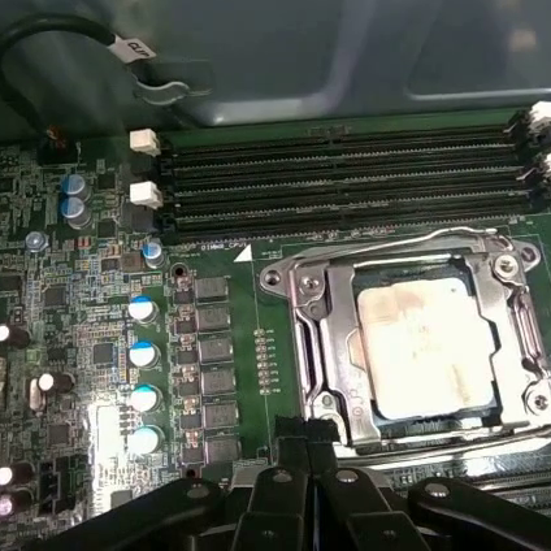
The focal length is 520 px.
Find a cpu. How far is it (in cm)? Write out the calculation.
Location: (432, 350)
Opposite edges: (416, 280), (441, 415)
Size in the image = sqrt((441 - 416)**2 + (415 - 280)**2) = 137 px
Real size ~ 4.5 cm
Depth = focal length * real size / size in the image = 520 * 4.5 / 137 = 17.1 cm
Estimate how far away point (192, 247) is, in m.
0.186
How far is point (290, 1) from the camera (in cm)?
15.3
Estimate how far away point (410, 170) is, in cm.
19.8
